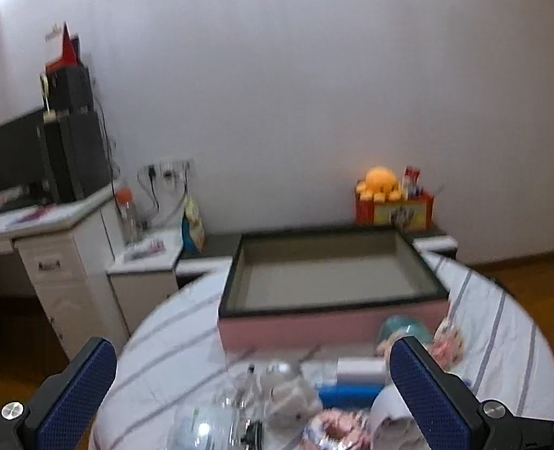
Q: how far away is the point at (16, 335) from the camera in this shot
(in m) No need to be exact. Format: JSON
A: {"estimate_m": 1.45}
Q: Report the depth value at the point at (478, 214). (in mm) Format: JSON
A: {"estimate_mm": 1607}
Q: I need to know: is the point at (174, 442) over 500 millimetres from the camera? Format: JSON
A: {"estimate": false}
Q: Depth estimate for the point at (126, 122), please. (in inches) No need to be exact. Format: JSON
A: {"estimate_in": 55}
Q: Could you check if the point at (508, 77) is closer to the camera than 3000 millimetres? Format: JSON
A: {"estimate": true}
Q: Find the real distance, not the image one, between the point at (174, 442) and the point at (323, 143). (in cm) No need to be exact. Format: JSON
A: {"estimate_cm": 139}
